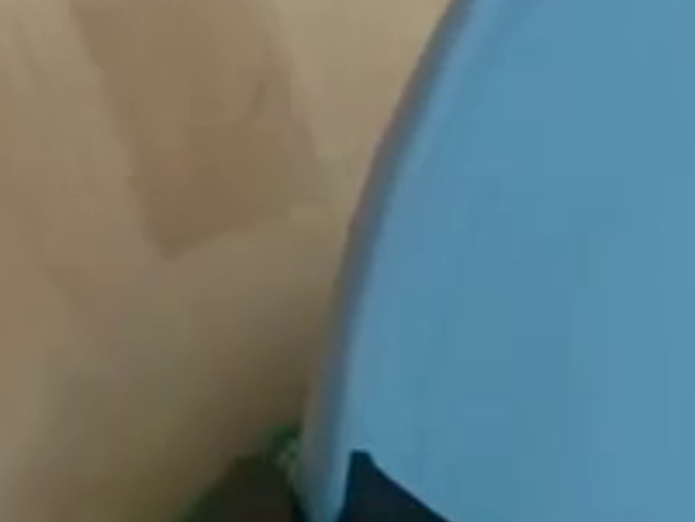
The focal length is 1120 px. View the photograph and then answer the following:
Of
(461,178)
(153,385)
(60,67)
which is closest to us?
(461,178)

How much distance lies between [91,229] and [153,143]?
0.025m

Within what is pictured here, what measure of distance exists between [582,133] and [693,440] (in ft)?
0.136

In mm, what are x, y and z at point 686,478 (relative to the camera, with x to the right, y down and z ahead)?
(39, 26, 138)

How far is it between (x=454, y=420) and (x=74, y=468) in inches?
6.69

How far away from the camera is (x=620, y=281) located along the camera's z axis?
12.9cm

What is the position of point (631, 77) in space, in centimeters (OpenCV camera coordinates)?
(2.9, -1.9, 12.3)

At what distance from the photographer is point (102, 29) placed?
0.826 feet

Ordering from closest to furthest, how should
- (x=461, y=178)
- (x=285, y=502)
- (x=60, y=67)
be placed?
1. (x=285, y=502)
2. (x=461, y=178)
3. (x=60, y=67)

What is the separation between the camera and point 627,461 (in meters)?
0.133

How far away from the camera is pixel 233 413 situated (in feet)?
0.938

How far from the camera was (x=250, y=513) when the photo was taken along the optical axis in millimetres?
89

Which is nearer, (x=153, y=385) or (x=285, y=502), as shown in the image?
(x=285, y=502)

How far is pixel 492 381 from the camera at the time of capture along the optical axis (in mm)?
120

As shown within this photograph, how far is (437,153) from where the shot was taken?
109 millimetres

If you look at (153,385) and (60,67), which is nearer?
(60,67)

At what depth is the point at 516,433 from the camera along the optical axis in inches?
4.85

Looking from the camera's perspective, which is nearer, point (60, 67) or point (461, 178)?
point (461, 178)

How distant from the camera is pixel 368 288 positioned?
10.0 centimetres

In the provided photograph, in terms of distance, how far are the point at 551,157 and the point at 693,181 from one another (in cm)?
2.1

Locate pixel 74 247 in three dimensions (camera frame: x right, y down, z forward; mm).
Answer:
(-64, -3, 256)

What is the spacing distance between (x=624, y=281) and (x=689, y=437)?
0.023m
